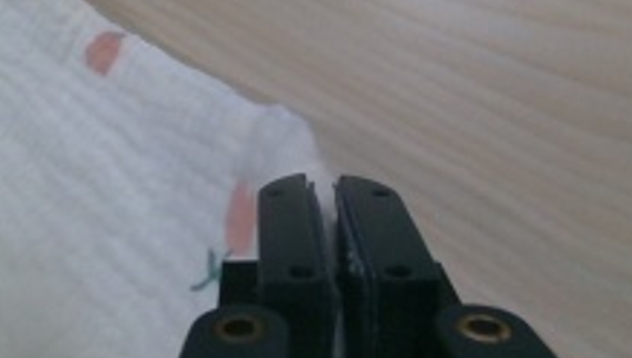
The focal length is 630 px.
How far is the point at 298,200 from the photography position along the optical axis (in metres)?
0.097

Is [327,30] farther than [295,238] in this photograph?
Yes

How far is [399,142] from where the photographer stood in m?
0.175

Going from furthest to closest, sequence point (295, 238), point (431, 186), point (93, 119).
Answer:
point (93, 119) → point (431, 186) → point (295, 238)

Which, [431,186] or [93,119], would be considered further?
[93,119]

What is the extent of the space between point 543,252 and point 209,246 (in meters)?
0.080

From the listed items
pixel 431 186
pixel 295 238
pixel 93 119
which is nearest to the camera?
pixel 295 238

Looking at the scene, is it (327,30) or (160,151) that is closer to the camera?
(160,151)

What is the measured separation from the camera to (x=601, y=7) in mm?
193

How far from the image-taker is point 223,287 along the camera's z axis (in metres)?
0.083

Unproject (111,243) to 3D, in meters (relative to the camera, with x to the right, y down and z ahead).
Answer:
(-0.056, 0.018, 0.166)

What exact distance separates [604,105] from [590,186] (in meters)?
0.027

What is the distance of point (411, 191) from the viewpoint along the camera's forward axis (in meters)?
0.165

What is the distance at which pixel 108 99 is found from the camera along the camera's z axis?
0.622 feet

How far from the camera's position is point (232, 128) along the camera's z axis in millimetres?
167

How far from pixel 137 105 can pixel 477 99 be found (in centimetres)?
9.9

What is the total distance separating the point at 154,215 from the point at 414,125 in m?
0.076

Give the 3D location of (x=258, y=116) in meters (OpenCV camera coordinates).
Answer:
(-0.016, -0.017, 0.167)

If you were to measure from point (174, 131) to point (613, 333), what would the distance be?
119 mm

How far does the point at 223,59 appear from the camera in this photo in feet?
0.679

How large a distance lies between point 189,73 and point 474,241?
0.305 ft

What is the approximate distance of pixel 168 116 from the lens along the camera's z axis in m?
0.178

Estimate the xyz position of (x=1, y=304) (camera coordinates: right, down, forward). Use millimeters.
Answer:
(-86, 34, 164)
